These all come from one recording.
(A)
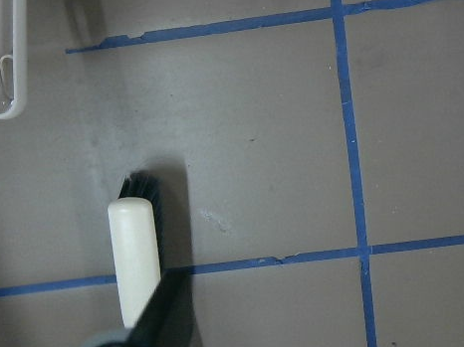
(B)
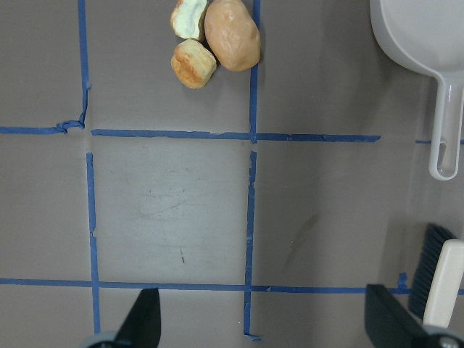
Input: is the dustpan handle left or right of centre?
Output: right
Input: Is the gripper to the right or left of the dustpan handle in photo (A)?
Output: right
